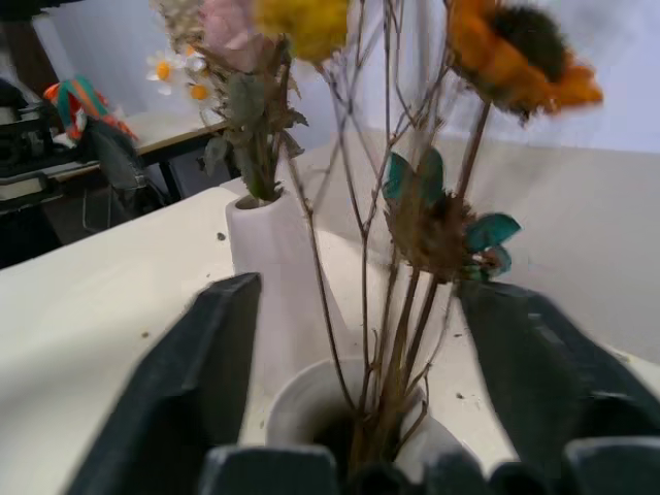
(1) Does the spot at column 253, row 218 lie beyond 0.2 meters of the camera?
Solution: Yes.
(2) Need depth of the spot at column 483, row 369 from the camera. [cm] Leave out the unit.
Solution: 9.2
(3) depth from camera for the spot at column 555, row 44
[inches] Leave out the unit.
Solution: 4.0
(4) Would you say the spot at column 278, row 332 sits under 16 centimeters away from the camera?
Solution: No.
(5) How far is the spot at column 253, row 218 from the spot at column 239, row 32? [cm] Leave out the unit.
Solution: 10.1
